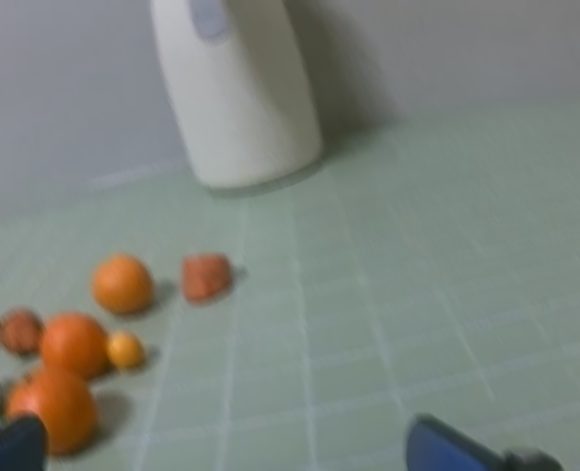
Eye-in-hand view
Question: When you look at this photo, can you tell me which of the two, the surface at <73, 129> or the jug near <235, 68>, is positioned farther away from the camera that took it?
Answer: surface at <73, 129>

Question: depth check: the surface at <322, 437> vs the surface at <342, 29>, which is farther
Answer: surface at <342, 29>

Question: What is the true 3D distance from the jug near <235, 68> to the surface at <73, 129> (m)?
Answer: 0.260

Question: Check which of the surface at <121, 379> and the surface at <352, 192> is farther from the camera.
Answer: surface at <352, 192>

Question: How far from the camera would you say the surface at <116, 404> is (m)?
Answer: 0.253

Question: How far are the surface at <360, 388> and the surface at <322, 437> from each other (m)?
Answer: 0.032

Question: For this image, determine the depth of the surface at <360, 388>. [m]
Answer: 0.227

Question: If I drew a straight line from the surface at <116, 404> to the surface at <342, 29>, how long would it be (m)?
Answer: 0.462

